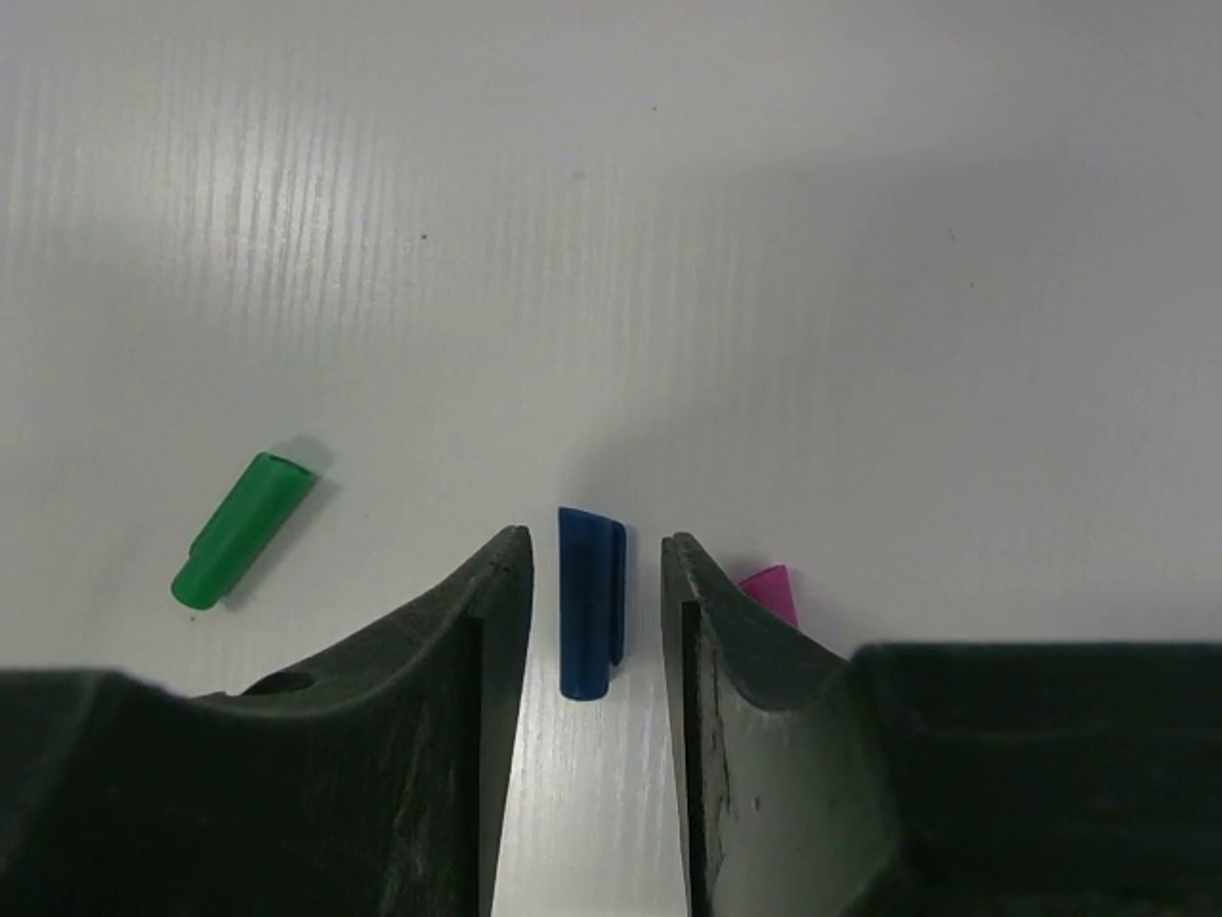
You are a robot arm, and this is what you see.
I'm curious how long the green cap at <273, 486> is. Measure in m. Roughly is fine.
0.04
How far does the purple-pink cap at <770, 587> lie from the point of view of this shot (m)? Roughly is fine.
0.16
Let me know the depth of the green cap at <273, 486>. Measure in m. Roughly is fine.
0.17
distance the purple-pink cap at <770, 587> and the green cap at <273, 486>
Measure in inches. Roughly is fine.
4
